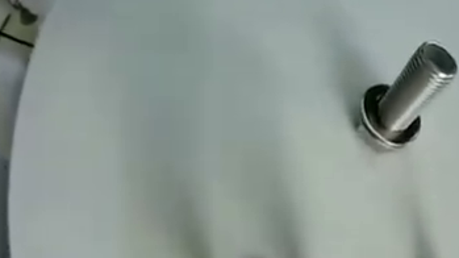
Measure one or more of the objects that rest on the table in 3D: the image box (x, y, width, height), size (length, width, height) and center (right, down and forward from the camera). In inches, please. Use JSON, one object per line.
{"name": "silver metal bolt", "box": [362, 42, 96, 107], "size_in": [1.3, 0.9, 2.6], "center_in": [3.0, -0.5, 4.4]}

